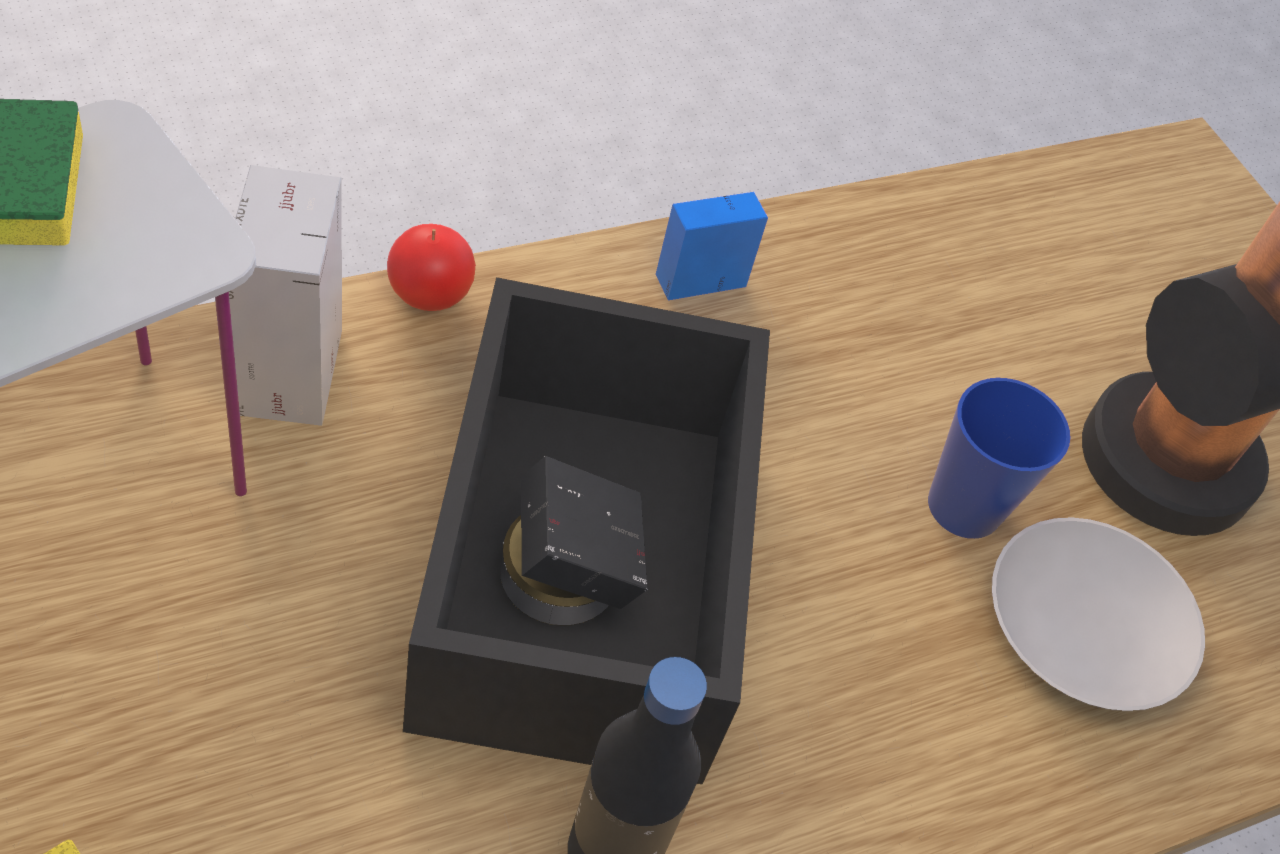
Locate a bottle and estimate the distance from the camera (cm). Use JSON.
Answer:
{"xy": [643, 768], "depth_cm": 80.8}

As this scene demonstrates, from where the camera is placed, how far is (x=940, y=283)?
1304 mm

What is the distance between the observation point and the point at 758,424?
1.022 m

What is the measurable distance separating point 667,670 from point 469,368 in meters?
0.454

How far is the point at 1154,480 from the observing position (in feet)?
3.807

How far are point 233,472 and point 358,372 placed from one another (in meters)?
0.144

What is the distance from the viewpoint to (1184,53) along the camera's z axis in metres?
3.133

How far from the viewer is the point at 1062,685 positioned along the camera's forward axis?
1057mm

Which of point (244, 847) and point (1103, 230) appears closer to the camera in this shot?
point (244, 847)

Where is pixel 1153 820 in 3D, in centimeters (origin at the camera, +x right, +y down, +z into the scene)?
(35.1, 26.9, 102.3)

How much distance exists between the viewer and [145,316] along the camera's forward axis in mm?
845

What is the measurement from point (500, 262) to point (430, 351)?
11.4cm

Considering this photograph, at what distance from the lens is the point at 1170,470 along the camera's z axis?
1.165 meters

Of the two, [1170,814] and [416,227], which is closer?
[1170,814]

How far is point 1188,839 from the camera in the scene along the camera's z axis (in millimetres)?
1019

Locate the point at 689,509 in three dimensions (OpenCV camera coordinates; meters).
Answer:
(0.037, 0.061, 1.114)

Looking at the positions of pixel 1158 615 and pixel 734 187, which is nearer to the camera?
pixel 1158 615

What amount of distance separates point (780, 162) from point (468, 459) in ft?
6.140
